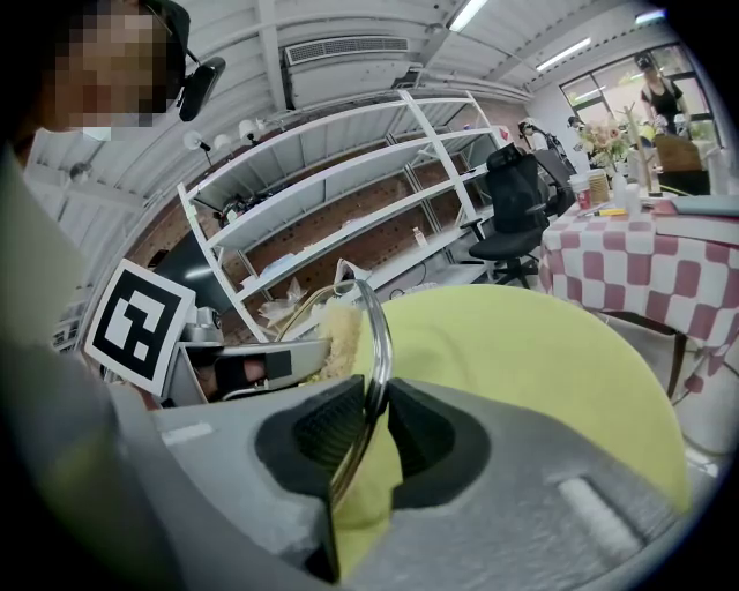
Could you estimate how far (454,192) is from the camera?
6.770 ft

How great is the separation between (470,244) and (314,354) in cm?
247.8

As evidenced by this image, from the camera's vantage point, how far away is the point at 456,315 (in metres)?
0.249

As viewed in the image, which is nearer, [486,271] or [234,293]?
[234,293]

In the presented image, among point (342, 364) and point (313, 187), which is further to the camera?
point (313, 187)

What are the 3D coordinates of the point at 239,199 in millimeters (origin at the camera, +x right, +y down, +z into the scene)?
(-990, -647, 1010)

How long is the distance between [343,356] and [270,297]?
1.752 m

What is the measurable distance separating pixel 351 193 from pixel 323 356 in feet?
6.256

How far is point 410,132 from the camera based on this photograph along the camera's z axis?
5.763ft

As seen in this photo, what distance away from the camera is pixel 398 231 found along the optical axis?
1939mm

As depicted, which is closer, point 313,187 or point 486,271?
point 313,187

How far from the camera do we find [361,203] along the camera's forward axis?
1787 millimetres

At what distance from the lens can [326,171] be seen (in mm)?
1053

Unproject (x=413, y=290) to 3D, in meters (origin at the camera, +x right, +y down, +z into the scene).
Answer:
(0.300, 0.022, 1.313)

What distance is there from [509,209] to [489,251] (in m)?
0.511

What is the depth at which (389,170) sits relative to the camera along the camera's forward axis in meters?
1.655

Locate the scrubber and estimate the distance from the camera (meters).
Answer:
[342,335], 0.160 meters

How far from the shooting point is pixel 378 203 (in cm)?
183.7
